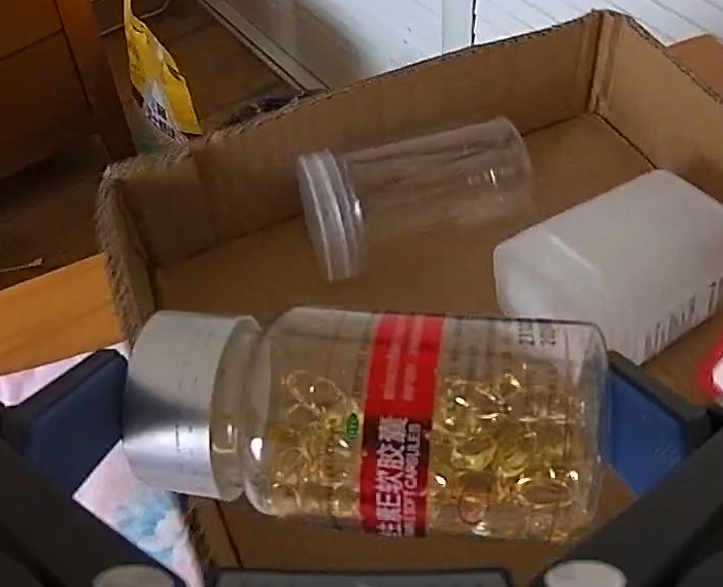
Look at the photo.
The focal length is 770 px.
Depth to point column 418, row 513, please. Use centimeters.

12.6 cm

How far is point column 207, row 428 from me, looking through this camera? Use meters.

0.130 m

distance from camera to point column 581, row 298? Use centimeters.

25.8 cm

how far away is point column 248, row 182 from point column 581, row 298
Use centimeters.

14.3 cm

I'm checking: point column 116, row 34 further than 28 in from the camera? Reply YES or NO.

YES

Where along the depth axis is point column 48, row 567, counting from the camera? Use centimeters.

6.6 cm

